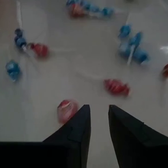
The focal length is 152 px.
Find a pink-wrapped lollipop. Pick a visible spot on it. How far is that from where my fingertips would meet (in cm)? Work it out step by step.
Where the fingertips would meet: at (100, 110), depth ~ 10.9 cm
Pink-wrapped lollipop: at (67, 110), depth ~ 19.0 cm
Ahead = object depth - fingertip depth = 19.0 - 10.9 = 8.1 cm
Right of the fingertips ~ -3.4 cm
Down from the fingertips ~ 1.4 cm
Straight-line distance = sqrt(ahead**2 + right**2 + down**2) = sqrt(8.1**2 + (-3.4)**2 + 1.4**2) = 8.9 cm
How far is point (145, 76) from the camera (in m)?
0.251
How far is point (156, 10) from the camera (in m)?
0.365
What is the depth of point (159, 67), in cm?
26.3
